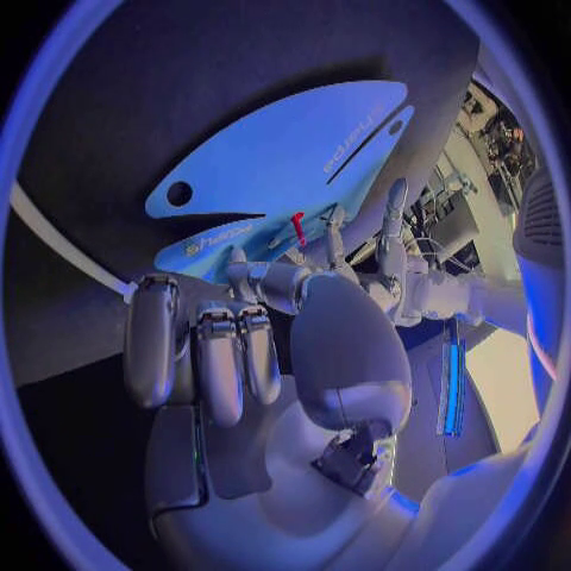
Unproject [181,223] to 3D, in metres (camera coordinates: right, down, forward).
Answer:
(-0.071, -0.035, 0.098)

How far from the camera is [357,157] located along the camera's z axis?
0.446 feet

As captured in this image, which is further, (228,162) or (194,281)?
(194,281)

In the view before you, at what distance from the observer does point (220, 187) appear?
3.72 inches

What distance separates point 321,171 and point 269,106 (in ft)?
0.264

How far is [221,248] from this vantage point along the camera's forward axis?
0.149 meters

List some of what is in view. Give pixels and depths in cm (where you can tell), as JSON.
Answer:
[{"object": "paper", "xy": [286, 156], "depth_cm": 10.1}, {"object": "thin white stick", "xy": [69, 249]}, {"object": "small red pin", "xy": [299, 225]}]

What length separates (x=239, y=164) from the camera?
0.089 meters

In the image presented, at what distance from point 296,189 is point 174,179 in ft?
0.337

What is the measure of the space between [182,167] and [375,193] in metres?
0.305

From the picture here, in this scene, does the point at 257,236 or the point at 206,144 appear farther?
the point at 257,236

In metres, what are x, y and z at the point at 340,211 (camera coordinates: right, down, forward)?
(0.084, -0.083, 0.211)

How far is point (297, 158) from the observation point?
0.108 metres

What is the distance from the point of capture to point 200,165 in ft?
0.246

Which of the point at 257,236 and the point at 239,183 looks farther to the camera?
the point at 257,236

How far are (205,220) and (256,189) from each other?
0.043 m

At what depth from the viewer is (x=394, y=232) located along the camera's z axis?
0.196 m

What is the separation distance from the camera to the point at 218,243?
140 millimetres
